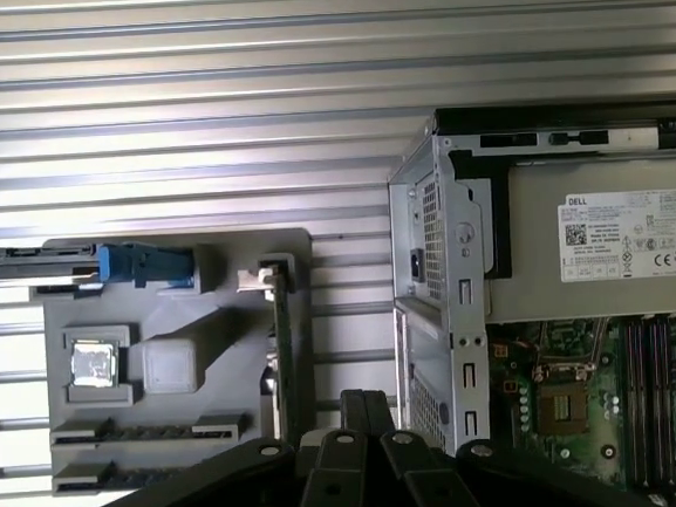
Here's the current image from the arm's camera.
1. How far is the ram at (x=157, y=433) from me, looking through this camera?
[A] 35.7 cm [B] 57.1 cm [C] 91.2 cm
[A]
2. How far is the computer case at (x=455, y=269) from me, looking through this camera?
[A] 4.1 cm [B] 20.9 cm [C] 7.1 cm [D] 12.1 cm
[B]
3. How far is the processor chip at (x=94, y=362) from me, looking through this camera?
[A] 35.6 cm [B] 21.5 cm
[A]
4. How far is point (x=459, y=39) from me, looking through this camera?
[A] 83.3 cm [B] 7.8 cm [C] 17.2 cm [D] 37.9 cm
[D]
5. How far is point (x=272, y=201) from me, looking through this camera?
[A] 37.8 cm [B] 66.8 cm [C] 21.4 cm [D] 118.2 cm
[A]
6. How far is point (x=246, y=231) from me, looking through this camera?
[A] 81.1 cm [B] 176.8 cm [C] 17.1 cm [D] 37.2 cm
[D]
